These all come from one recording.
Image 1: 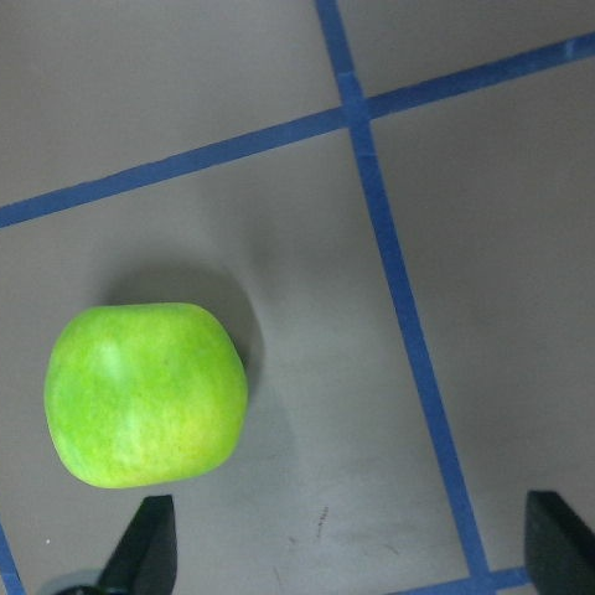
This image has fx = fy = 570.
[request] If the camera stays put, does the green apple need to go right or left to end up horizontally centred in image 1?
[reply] Right.
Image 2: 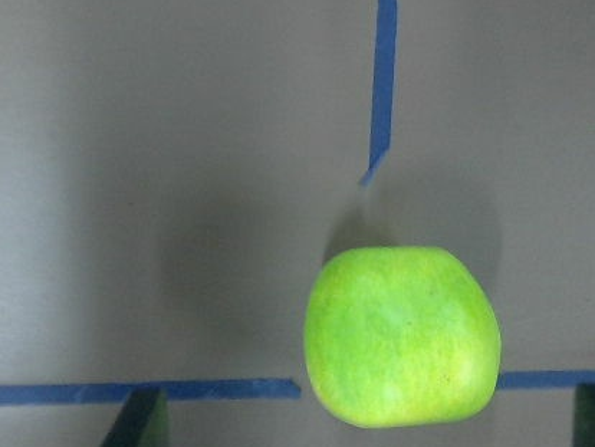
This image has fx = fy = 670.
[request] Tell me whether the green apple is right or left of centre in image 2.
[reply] Right.
